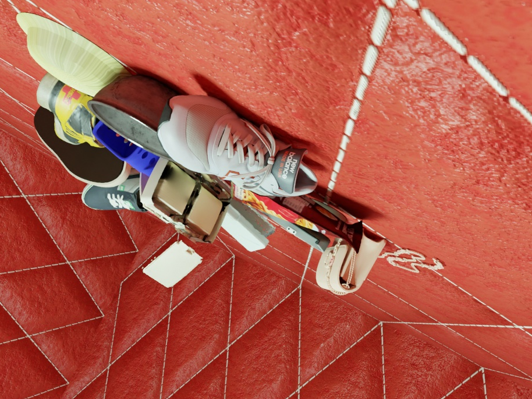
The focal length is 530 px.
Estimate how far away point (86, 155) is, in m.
1.054
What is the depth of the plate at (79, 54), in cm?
74.0
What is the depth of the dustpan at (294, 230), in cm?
102.7
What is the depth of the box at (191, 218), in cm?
82.9
